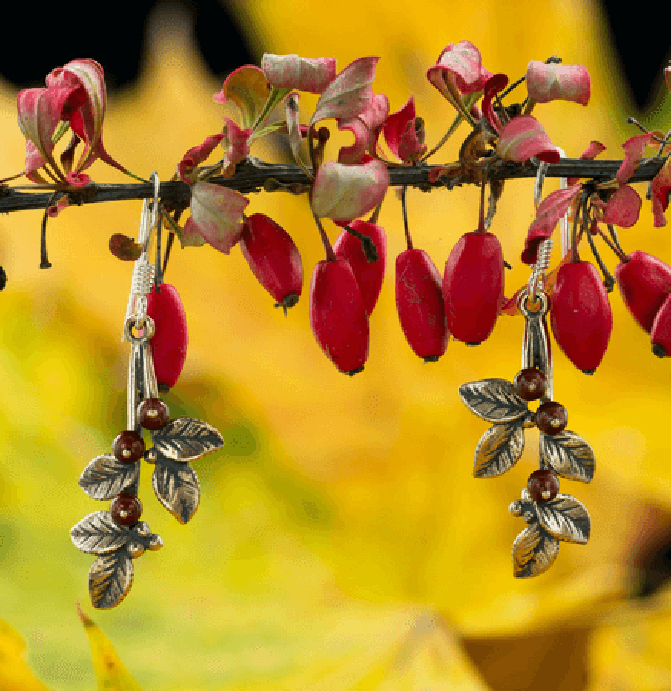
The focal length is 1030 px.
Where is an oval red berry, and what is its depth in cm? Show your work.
Pixel: (421, 304)
Edges: (410, 249), (432, 361)
Size in the image = √((432 - 410)² + (361 - 249)²) = 114 px
Physical size ≈ 1.2 cm
Distance = focal length × physical size / size in the image = 1030 × 1.2 / 114 = 10.8 cm
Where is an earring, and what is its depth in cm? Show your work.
Pixel: (129, 450)
Edges: (117, 604), (157, 177)
Size in the image = √((157 - 117)² + (604 - 177)²) = 429 px
Physical size ≈ 4.4 cm
Distance = focal length × physical size / size in the image = 1030 × 4.4 / 429 = 10.6 cm
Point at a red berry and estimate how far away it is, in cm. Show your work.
Pixel: (340, 315)
Edges: (327, 260), (352, 373)
Size in the image = √((352 - 327)² + (373 - 260)²) = 116 px
Physical size ≈ 1.2 cm
Distance = focal length × physical size / size in the image = 1030 × 1.2 / 116 = 10.7 cm
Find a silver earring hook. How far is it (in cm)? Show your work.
Pixel: (143, 261)
Edges: (125, 340), (155, 174)
Size in the image = √((155 - 125)² + (340 - 174)²) = 169 px
Physical size ≈ 1.8 cm
Distance = focal length × physical size / size in the image = 1030 × 1.8 / 169 = 11.0 cm
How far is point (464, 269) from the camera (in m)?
0.107
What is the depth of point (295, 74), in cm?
9.7
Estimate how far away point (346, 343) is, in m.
0.106
